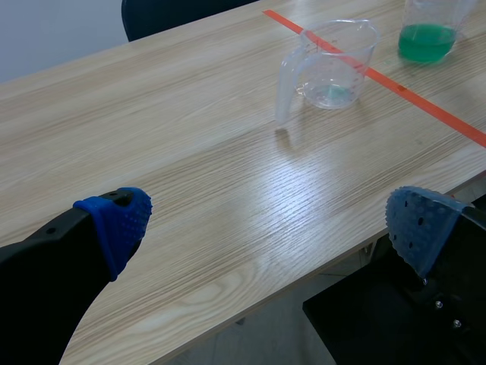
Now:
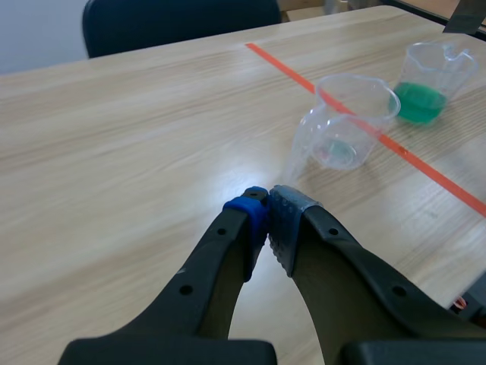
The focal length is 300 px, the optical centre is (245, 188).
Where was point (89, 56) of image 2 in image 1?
[129, 40]
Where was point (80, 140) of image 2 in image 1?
[119, 103]
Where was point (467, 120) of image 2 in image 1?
[485, 54]
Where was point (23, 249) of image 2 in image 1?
[78, 177]
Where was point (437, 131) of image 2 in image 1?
[445, 68]
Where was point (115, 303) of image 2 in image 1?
hidden
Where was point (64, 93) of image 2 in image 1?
[109, 71]
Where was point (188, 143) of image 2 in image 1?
[202, 98]
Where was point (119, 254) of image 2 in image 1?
[142, 179]
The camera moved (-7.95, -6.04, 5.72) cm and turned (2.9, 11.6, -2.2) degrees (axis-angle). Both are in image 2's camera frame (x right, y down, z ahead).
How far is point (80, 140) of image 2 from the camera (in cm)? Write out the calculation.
Match in image 1: (119, 103)
Lens distortion: small
With the camera's turn undone = (119, 103) rotated by (-2.9, -11.6, 2.2) degrees = (46, 104)
Disparity in y = 104 - 140 = -36 px
Pixels from centre = 104 - 188 = -84 px
Depth = (focal length * move down - pixels from centre * move ahead) / disparity = (300 * (-6.04) - (-84) * 5.72) / (-36) = (-1812 - (-480.48)) / (-36) = -1331.52 / (-36) = 37.0 cm
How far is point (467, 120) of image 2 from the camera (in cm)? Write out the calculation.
Match in image 1: (485, 54)
Lens distortion: small
With the camera's turn undone = (485, 54) rotated by (-2.9, -11.6, 2.2) degrees = (399, 94)
Disparity in x = 399 - 467 = -68 px
Pixels from centre = 399 - 245 = 154 px
Depth = (focal length * move right - pixels from centre * move ahead) / disparity = (300 * (-7.95) - 154 * 5.72) / (-68) = (-2385 - 880.88) / (-68) = -3265.88 / (-68) = 48.0 cm
